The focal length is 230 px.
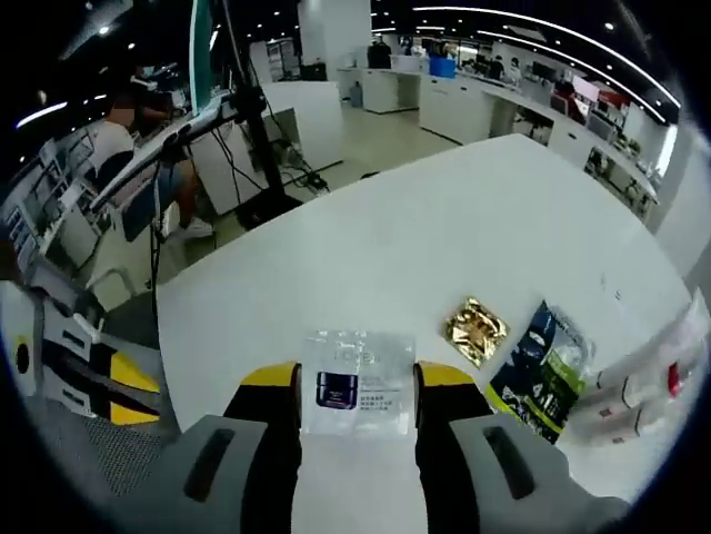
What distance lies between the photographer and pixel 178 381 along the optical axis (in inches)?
7.33

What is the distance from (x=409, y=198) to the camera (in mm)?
362

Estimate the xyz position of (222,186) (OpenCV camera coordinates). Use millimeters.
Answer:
(-998, -562, 1476)

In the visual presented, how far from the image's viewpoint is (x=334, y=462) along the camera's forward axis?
5.69 inches

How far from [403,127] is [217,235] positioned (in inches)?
98.01

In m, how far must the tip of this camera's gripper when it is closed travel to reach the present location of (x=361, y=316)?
0.110

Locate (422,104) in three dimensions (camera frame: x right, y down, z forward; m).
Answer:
(0.791, -1.913, 2.302)

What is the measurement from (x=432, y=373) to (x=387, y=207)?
0.288 meters

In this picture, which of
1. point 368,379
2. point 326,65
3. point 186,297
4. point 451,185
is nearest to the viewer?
point 368,379

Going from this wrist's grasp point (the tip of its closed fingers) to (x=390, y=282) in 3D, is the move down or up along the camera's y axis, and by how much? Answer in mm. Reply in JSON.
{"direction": "up", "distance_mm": 33}

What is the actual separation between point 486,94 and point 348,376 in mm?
2697

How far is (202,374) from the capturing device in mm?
195

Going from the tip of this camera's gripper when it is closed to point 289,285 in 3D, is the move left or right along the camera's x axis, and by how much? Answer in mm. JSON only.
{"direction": "left", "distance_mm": 91}

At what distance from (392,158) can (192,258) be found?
6.114 ft

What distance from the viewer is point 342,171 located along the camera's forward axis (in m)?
1.888

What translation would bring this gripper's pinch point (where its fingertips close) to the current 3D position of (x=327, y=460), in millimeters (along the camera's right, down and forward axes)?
(-37, 113, 18)

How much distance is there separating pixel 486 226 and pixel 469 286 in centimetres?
12.1

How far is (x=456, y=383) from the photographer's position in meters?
0.081

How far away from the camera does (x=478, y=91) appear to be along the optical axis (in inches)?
65.84

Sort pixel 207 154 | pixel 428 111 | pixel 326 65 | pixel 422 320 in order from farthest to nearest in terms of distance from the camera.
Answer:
1. pixel 326 65
2. pixel 428 111
3. pixel 207 154
4. pixel 422 320

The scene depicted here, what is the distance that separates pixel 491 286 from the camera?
24.7 centimetres

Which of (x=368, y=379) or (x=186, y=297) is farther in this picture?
(x=186, y=297)

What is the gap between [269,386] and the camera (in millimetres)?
80

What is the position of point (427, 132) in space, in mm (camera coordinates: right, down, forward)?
(853, -1578, 2477)

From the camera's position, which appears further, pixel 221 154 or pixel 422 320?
pixel 221 154

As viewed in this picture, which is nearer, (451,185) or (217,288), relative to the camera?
(217,288)

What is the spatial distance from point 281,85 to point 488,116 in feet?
7.284
